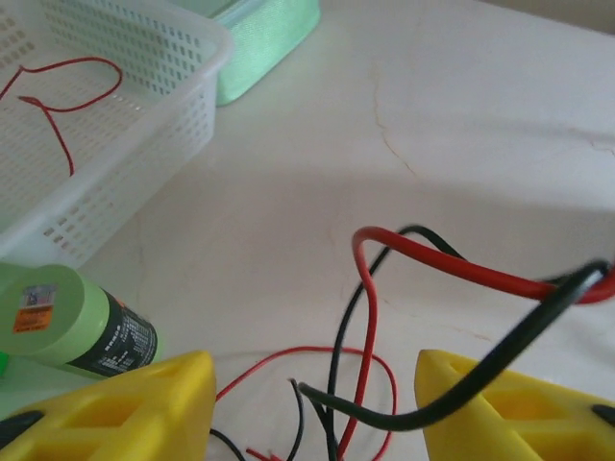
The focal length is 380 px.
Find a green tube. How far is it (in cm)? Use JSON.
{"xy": [77, 327], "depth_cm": 19.3}
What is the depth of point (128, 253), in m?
0.330
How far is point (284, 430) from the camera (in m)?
0.255
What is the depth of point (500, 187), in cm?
34.7
